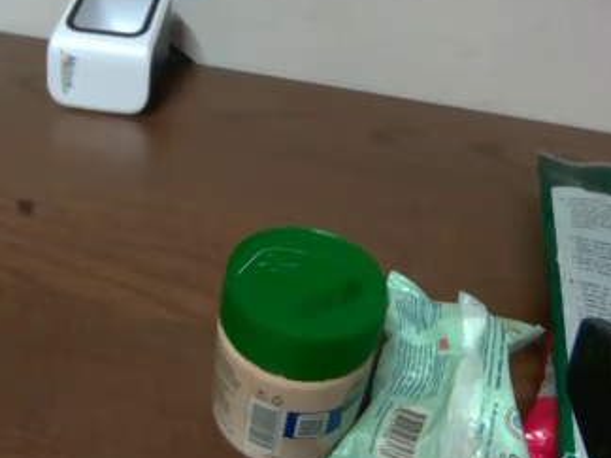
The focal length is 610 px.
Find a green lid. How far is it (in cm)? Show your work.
Location: (304, 285)
Edge pixels: (221, 304), (385, 304)
Span in the image = 385 - 221 = 164 px
Real span ≈ 6.2 cm
Depth = focal length · real span / span in the image = 610 · 6.2 / 164 = 23.1 cm
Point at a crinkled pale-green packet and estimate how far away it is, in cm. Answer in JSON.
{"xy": [434, 441], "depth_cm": 24.7}
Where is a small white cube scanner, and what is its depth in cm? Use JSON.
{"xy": [108, 48], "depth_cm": 50.2}
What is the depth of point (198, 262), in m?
0.370
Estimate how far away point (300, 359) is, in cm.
22.0
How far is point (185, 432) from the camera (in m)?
0.272
